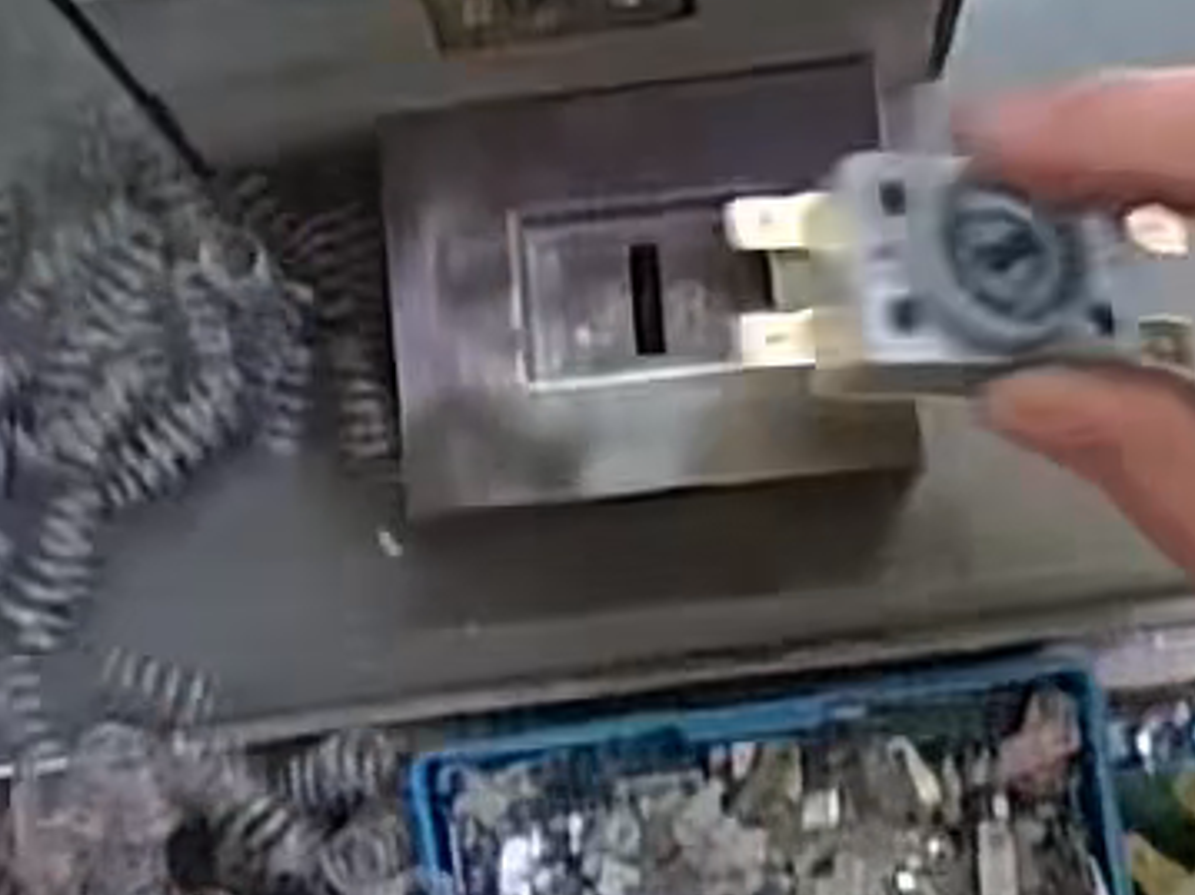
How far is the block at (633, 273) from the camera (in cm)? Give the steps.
Edges: (402, 465), (918, 414)
True span: about 8.4 cm
Span in pixels = sqrt((918 - 402)^2 + (465 - 414)^2) = 519 px
Focal length: about 1860 px
Distance from the camera = focal length * true span / span in pixels = 1860 * 8.4 / 519 = 30.1 cm
